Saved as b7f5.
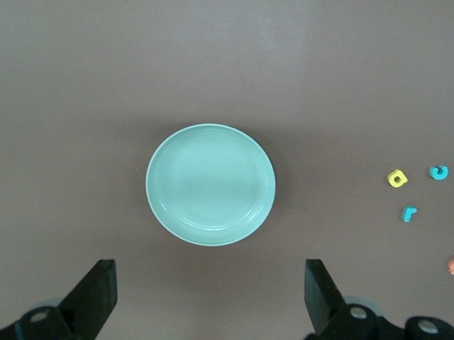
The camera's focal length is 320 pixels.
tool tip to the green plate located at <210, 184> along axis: 13.6 in.
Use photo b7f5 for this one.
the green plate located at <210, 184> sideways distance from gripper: 0.9 in left.
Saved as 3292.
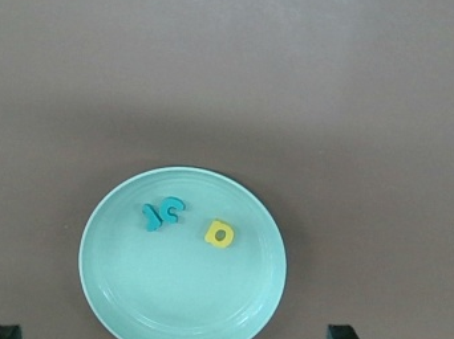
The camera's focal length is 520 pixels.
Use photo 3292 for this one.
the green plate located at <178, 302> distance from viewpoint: 20.4 in.
